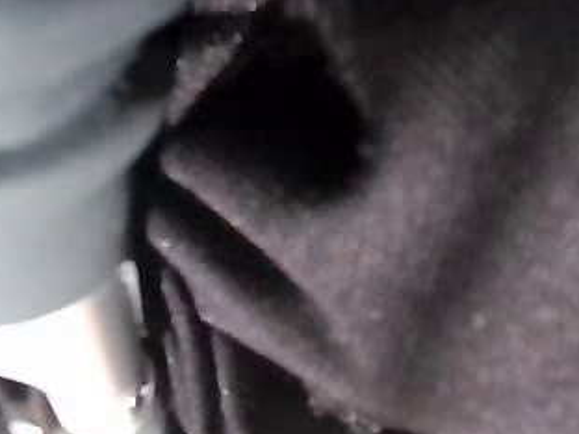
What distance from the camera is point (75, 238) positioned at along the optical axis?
0.07m

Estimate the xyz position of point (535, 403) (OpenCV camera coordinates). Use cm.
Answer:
(3.1, 2.4, 7.5)

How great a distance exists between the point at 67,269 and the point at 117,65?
0.03 meters

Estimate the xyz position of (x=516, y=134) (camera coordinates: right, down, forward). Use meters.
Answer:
(0.027, -0.010, 0.073)

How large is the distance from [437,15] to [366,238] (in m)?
0.03

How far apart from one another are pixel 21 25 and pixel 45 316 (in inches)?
1.43

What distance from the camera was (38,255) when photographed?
68 millimetres

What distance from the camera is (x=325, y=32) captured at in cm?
7.1

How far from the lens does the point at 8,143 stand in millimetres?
58

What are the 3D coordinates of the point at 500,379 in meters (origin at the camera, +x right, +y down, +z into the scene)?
(0.027, 0.021, 0.075)

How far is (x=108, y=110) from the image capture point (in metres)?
0.06

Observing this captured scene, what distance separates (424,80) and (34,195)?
0.04 m

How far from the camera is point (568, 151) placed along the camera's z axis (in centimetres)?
7.1

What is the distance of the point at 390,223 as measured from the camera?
7.1 cm

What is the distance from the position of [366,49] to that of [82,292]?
4.5 cm

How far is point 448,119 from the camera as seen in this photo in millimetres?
69

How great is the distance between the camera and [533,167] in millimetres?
73
